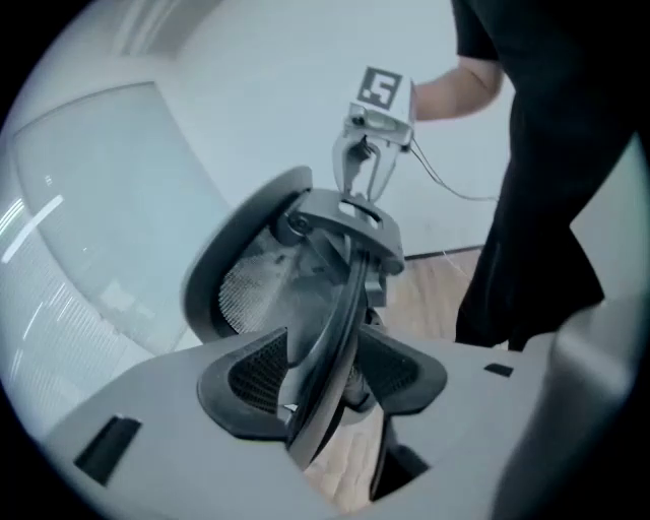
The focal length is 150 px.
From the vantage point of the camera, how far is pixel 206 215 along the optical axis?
0.89m

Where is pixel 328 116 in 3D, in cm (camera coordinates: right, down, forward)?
(2.0, -85.8, 72.7)

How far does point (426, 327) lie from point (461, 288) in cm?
43.7

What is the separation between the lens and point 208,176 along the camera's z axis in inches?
35.46

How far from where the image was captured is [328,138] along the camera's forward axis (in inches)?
32.19

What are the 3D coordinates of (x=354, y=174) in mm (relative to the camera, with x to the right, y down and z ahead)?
(54, -154, 255)

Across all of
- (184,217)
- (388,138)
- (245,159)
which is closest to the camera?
(388,138)

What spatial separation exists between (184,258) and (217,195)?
53.8cm

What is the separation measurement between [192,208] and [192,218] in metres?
0.07

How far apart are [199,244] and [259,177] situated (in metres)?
0.64

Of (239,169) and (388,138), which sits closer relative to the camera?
(388,138)

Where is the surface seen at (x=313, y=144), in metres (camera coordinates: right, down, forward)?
(-0.077, -0.734, 0.853)

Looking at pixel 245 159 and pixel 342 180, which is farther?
pixel 245 159

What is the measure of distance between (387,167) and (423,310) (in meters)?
1.08

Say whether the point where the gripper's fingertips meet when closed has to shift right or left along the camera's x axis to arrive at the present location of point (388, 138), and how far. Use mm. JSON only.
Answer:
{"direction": "right", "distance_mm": 86}

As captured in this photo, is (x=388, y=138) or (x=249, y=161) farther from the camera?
(x=249, y=161)

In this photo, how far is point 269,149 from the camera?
89.5 centimetres

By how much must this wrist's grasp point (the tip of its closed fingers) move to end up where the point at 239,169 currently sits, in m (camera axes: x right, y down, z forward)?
(-0.654, -0.726, 0.858)

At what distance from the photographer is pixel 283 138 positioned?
843 millimetres

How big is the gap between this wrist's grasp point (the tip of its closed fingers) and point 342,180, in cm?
22.2

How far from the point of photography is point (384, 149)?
194mm

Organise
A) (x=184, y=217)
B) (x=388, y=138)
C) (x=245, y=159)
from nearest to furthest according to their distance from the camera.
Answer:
1. (x=388, y=138)
2. (x=184, y=217)
3. (x=245, y=159)

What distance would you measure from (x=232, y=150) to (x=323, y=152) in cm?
67.8

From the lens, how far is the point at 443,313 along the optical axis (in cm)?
87.8

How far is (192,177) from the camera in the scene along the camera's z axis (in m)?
0.79

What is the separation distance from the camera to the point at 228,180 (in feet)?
3.31
